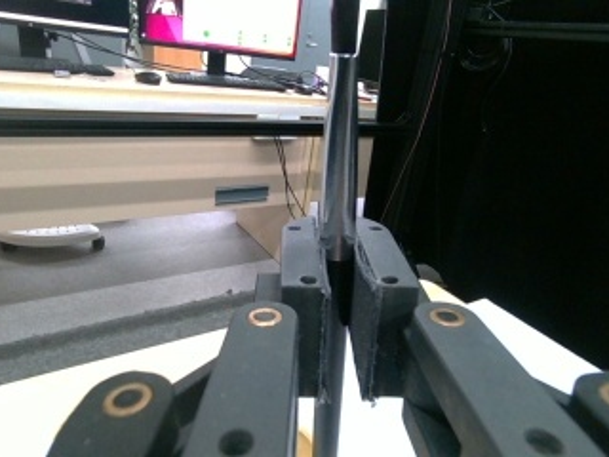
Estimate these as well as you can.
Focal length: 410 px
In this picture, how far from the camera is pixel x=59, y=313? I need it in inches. Maybe 52.7 in.
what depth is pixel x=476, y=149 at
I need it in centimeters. That's 143.1 cm.
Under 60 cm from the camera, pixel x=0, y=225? no
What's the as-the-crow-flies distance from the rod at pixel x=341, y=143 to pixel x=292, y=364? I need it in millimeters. Roughly 51 mm in a straight line.
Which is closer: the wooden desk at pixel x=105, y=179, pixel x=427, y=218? The wooden desk at pixel x=105, y=179 is nearer.
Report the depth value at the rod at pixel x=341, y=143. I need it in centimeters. About 9.2 cm.
